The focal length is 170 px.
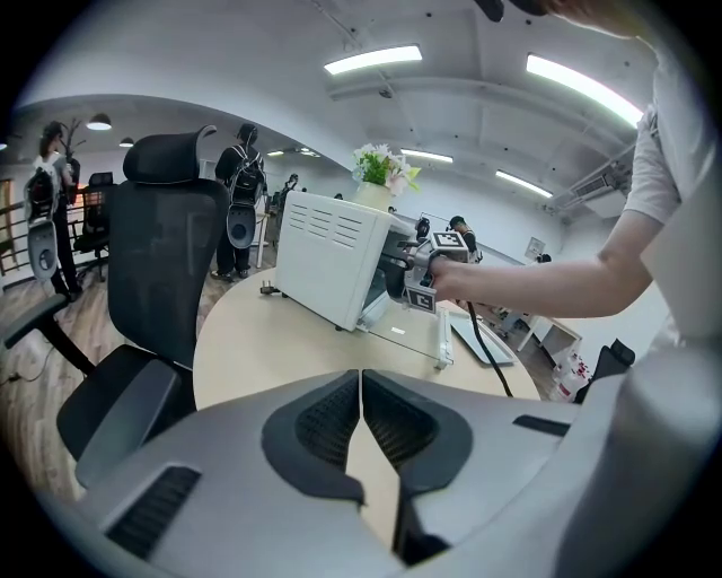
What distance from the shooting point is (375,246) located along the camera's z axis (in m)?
0.297

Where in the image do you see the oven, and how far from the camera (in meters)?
[331,254], 0.335 meters

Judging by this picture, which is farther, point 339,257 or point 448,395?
point 339,257

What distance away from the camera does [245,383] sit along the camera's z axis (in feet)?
0.681

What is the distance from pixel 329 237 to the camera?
0.326 metres

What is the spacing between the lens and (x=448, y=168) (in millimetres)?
3771

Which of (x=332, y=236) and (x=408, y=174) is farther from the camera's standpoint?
(x=408, y=174)

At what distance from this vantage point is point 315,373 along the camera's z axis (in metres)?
0.271

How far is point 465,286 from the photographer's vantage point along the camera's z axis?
0.840 ft

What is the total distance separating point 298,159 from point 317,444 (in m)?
5.755

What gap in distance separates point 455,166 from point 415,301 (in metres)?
5.145

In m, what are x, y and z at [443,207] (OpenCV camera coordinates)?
(2.263, -2.217, 4.124)

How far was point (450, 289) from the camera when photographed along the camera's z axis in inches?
10.61

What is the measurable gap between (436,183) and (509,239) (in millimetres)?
2478

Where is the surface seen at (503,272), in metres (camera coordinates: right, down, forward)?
(0.228, -0.025, 0.225)

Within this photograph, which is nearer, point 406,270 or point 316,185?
point 406,270

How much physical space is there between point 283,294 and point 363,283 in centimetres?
25.2

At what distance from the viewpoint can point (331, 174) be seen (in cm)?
442.5
